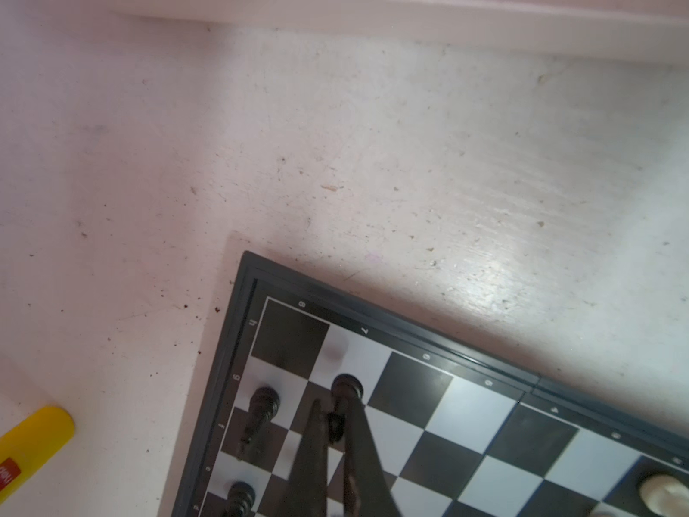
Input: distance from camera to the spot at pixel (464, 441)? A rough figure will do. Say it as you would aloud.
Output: Thirteen centimetres
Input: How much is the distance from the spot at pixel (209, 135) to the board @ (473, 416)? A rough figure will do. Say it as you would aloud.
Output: Sixteen centimetres
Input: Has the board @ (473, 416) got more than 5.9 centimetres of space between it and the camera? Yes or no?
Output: Yes
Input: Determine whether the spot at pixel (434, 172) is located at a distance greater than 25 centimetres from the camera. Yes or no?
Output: No
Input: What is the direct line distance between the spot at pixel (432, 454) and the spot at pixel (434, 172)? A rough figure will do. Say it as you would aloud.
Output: Twelve centimetres
